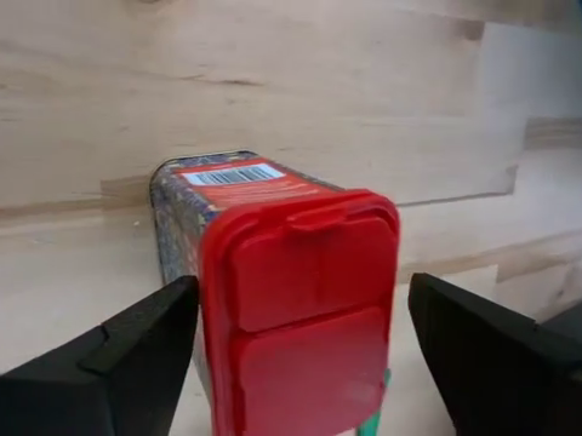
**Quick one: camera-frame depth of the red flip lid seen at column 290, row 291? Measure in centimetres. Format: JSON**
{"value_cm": 8.1}

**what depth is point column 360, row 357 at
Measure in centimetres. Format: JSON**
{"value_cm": 9.5}

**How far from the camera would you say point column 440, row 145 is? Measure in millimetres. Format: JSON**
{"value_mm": 199}

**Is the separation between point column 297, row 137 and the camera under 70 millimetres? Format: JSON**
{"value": false}

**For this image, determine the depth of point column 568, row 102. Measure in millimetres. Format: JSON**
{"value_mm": 234}

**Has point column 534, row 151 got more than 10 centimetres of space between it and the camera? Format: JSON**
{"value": true}

